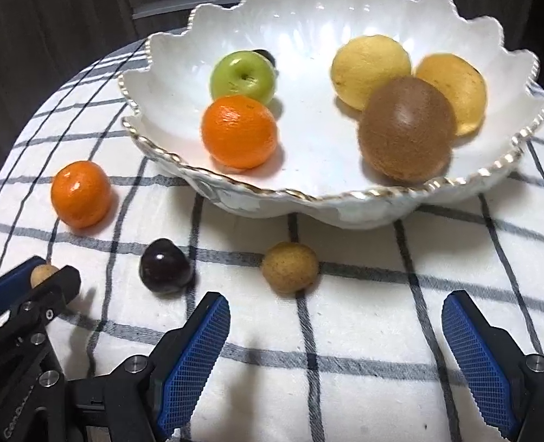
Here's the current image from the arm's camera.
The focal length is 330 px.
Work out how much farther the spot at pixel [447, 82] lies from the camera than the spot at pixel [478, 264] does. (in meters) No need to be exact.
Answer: 0.03 metres
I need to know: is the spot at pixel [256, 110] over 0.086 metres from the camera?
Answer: Yes
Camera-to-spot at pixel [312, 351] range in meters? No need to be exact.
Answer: 0.15 metres
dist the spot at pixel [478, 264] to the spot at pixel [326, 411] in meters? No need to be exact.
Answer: 0.11 metres
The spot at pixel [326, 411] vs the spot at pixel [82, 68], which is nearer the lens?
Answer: The spot at pixel [326, 411]
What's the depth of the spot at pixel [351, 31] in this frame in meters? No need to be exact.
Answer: 0.28 metres
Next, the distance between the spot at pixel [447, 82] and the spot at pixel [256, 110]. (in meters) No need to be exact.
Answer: 0.13 metres
